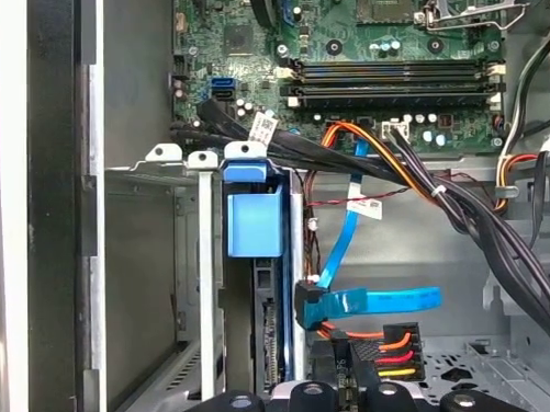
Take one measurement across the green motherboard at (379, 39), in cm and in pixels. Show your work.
Physical size ≈ 24.6 cm
Edges: (175, 39), (502, 39)
Size in pixels = 502 - 175 = 327 px
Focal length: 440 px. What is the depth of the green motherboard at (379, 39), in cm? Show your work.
Depth = focal length · physical size / size in pixels = 440 · 24.6 / 327 = 33.1 cm
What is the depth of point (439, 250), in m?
0.339
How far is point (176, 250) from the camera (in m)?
0.337
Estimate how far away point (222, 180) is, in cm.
19.1
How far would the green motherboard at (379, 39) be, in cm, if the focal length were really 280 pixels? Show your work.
Depth = focal length · physical size / size in pixels = 280 · 24.6 / 327 = 21.1 cm
